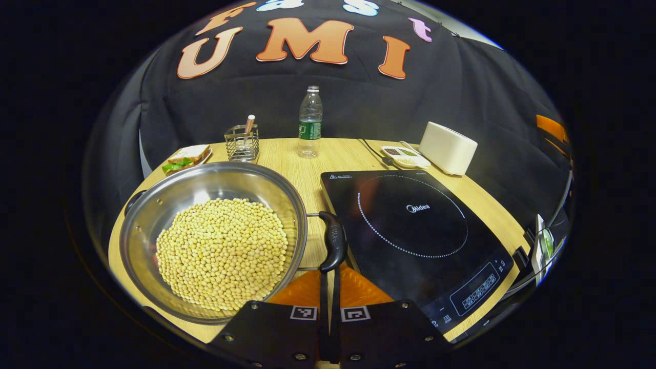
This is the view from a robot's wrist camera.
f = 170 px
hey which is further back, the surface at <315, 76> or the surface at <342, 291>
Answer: Of the surface at <315, 76> and the surface at <342, 291>, the one sitting further away is the surface at <315, 76>.
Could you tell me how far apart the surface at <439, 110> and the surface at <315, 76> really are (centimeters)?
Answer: A string stretched from the surface at <439, 110> to the surface at <315, 76> would measure 71.9 cm.
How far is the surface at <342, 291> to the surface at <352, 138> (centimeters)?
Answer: Straight-line distance, the surface at <342, 291> to the surface at <352, 138>: 75.5 cm.
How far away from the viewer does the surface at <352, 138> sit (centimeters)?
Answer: Measured from the camera, the surface at <352, 138> is 75.0 cm away.
